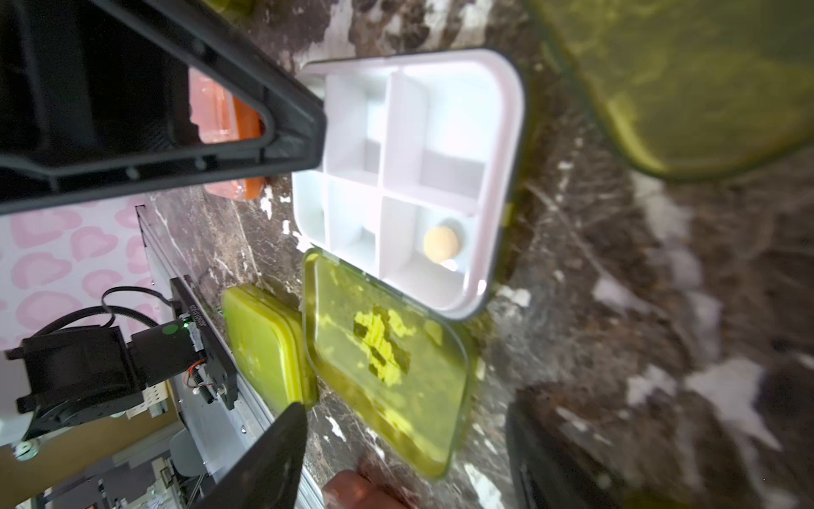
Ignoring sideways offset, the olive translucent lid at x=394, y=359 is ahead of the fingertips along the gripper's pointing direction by 3 cm.
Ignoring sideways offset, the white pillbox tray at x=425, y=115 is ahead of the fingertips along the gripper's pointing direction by 3 cm.
